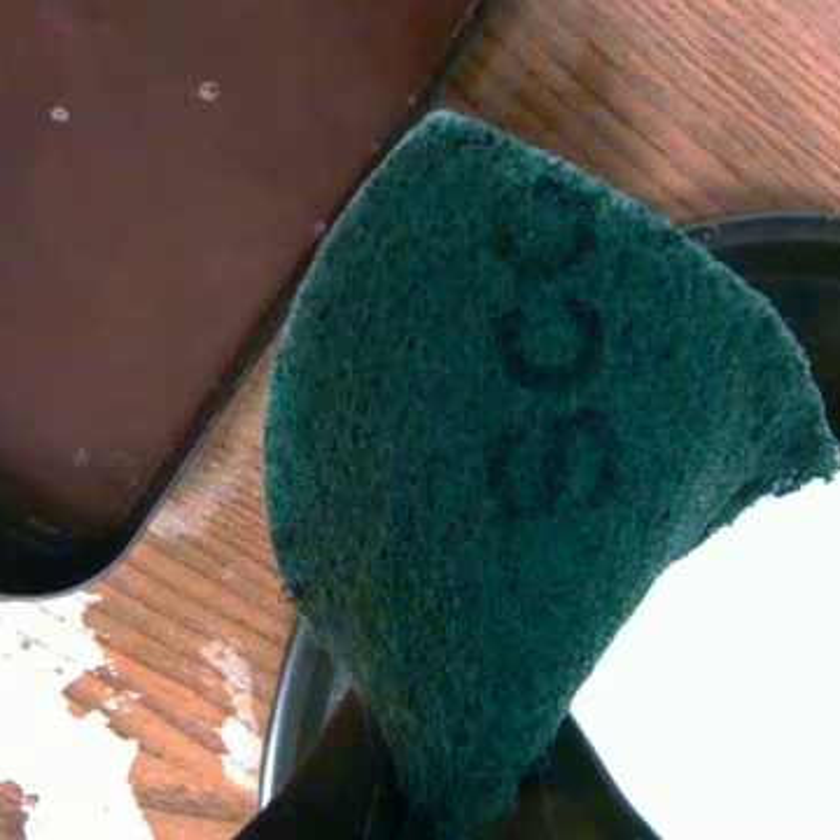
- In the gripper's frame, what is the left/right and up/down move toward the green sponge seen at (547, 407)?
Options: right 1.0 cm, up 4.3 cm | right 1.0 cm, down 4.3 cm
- right 1.0 cm, up 4.3 cm
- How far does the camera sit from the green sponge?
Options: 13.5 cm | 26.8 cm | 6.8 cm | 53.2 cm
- 6.8 cm
